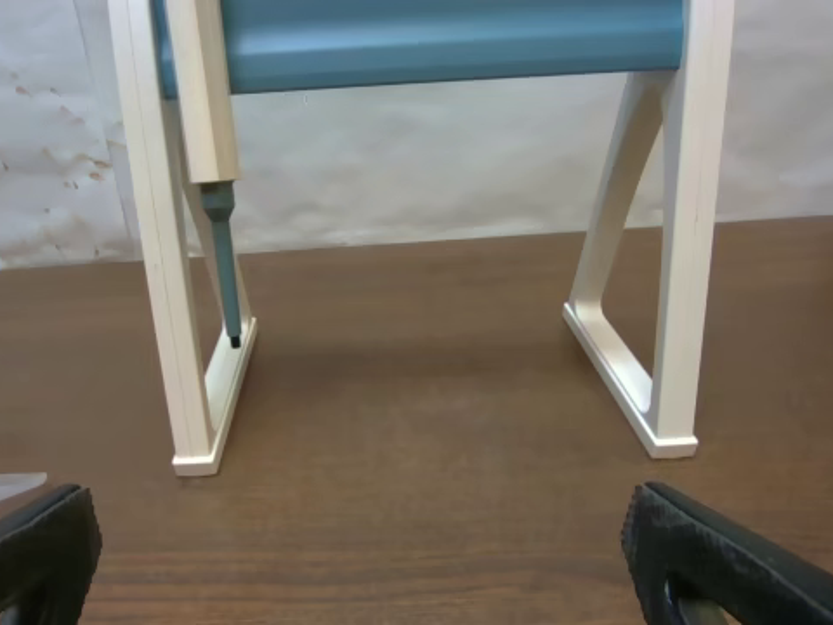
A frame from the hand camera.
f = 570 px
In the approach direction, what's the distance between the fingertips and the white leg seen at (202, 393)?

Around 202 mm forward.

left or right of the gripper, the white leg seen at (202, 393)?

Looks like left.

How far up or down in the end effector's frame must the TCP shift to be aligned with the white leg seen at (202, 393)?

It's 127 mm down.

